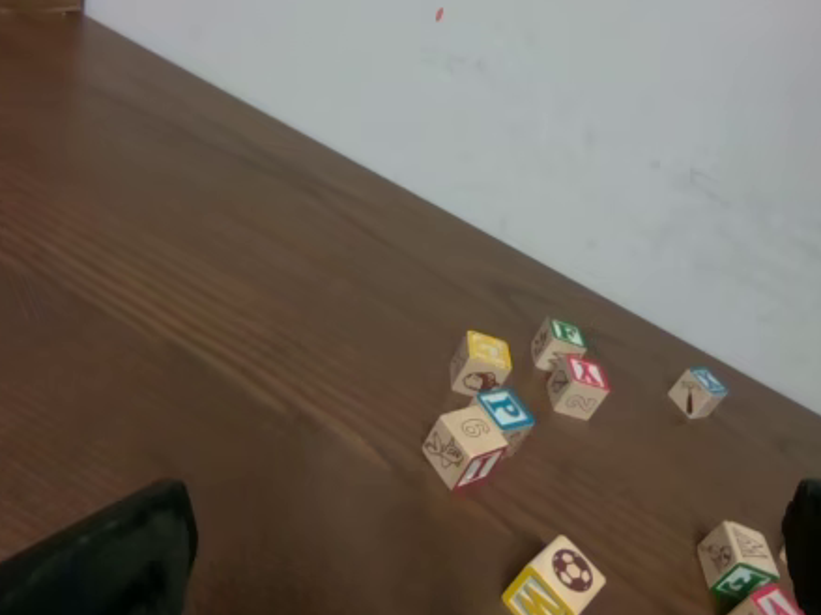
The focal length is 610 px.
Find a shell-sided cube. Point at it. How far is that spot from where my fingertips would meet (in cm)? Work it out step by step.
Where the fingertips would meet: at (477, 514), depth ≈ 9.5 cm
Shell-sided cube: at (578, 384), depth ≈ 41.5 cm
Forward = object depth - fingertip depth = 41.5 - 9.5 = 32.0 cm
Right of the fingertips ≈ 6.5 cm
Down from the fingertips ≈ 2.4 cm
Distance = √(forward² + right² + down²) = √(32.0² + 6.5² + 2.4²) = 32.7 cm
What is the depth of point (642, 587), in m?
0.331
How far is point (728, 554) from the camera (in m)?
0.347
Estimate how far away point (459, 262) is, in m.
0.549
